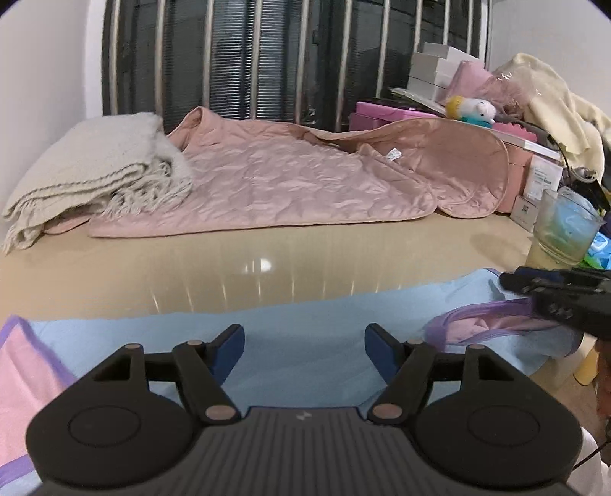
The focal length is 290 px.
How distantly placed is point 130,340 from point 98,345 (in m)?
0.029

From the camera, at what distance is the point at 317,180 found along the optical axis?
0.463 m

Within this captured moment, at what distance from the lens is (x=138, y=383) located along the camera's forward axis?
66 millimetres

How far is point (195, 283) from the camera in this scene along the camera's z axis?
0.238 m

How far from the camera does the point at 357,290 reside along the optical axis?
0.242 m

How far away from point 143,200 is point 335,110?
669mm

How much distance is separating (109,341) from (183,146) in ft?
2.027

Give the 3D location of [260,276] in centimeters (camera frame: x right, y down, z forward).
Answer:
(-3.9, 1.6, 25.3)

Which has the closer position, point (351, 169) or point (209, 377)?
point (209, 377)

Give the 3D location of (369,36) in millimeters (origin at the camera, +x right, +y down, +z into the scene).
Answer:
(202, -699, 678)

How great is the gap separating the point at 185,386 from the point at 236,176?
1.412 feet

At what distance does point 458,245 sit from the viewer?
1.059 ft

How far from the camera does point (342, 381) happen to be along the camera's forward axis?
6.46 inches

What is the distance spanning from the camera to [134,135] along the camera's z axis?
362 millimetres

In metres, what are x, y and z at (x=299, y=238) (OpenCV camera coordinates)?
(-0.006, -0.022, 0.312)

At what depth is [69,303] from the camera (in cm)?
19.7

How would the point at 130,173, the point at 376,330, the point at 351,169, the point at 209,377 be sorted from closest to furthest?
the point at 209,377, the point at 376,330, the point at 130,173, the point at 351,169

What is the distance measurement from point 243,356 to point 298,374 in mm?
38

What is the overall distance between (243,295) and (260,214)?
0.455 ft

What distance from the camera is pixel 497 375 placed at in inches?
2.81

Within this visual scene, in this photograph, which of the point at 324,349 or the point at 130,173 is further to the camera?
the point at 130,173

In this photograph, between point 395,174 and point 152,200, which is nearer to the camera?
point 152,200

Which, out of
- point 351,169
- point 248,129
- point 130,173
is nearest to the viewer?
point 130,173
